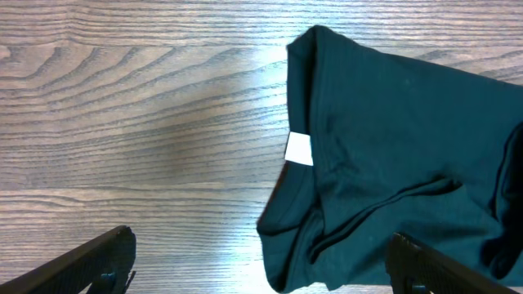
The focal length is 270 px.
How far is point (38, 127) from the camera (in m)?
0.227
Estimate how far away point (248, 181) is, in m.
0.248
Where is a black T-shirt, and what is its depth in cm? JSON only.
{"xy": [409, 121], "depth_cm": 23.9}
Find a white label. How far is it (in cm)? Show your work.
Location: (298, 155)
Edges: (298, 163), (303, 134)
Size in pixels = sqrt((303 - 298)^2 + (163 - 134)^2) = 29 px
Actual size ≈ 2.7 cm
Distance from the camera = focal length * actual size / size in pixels = 270 * 2.7 / 29 = 25.1 cm
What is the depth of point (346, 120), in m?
0.236
